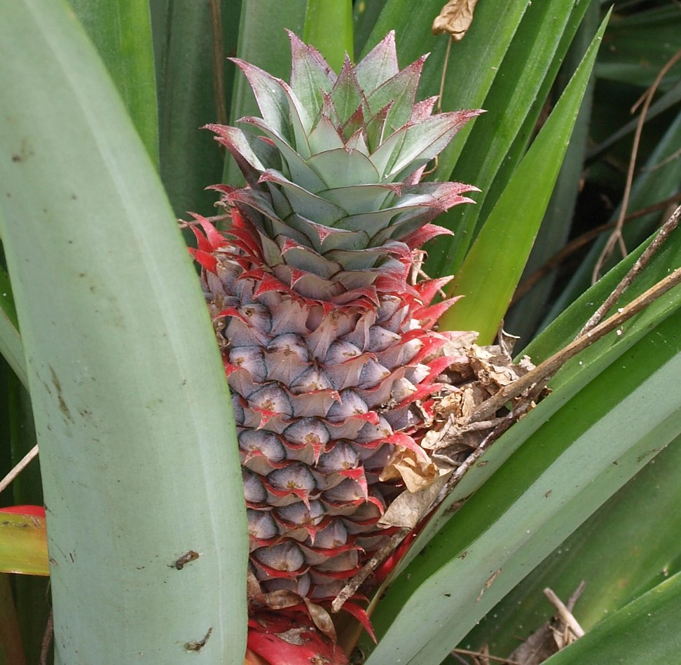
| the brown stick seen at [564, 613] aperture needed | 0.4cm |
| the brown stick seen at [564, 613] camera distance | 39.5cm |
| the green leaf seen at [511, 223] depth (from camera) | 39.0cm |
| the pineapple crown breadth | 8.7cm |
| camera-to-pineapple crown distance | 32.6cm |
